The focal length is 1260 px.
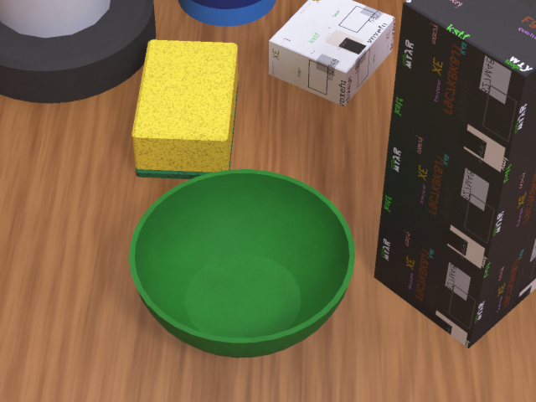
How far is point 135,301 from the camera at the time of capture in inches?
27.48

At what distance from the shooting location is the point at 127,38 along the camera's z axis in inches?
31.37

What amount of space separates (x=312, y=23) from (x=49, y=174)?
0.638ft

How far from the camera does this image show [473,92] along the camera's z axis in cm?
56.2

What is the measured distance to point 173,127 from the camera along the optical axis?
0.738m

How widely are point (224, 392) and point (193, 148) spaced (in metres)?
0.155

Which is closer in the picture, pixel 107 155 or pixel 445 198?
pixel 445 198

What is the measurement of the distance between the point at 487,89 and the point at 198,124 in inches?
9.10

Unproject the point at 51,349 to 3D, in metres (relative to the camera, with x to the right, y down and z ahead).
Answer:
(-0.116, 0.080, 0.676)

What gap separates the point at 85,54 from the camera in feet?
2.572

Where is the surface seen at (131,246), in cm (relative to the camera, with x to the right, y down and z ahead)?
(-7.2, 2.4, 66.5)

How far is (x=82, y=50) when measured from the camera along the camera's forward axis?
786 mm

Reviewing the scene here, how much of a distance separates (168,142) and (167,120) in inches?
0.57

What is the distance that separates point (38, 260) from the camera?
71.7 cm

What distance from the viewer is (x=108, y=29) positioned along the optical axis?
2.623 feet

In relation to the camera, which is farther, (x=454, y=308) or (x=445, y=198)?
(x=454, y=308)

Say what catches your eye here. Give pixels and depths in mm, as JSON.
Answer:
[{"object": "bowl", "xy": [242, 261], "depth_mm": 712}]

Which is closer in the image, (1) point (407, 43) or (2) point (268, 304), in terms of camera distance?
(1) point (407, 43)
